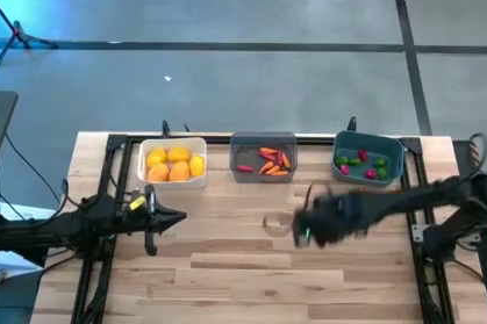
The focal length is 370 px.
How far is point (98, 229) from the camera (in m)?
0.871
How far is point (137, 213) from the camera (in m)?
0.840
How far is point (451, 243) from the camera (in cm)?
87.7
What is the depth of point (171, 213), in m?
0.912
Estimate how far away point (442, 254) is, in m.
0.906
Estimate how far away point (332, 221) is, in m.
0.748
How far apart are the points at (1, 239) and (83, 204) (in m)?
0.209
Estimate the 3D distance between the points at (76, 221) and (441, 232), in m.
0.855
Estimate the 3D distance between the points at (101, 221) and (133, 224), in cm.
7.7
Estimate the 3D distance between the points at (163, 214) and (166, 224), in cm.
2.7
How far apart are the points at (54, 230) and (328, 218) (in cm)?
61.4
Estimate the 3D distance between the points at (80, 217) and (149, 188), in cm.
17.1
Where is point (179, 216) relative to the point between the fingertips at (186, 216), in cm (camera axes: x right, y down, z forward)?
-1.5, -0.1, -1.2
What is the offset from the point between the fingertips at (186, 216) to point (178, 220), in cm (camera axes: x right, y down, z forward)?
-1.8, 0.8, -0.9
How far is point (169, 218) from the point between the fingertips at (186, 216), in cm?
4.5
